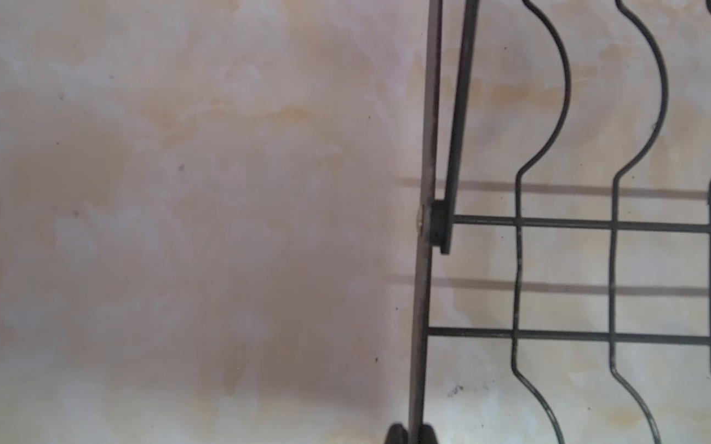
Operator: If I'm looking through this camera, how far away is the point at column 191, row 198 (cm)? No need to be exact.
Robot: 17 cm
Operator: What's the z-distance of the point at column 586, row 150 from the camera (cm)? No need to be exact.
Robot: 15 cm
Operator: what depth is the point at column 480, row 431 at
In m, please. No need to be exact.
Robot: 0.14 m
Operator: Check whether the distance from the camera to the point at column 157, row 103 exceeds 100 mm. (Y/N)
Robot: Y
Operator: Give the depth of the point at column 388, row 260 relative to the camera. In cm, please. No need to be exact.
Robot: 15 cm
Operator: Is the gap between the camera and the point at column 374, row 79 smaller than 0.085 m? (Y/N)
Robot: N
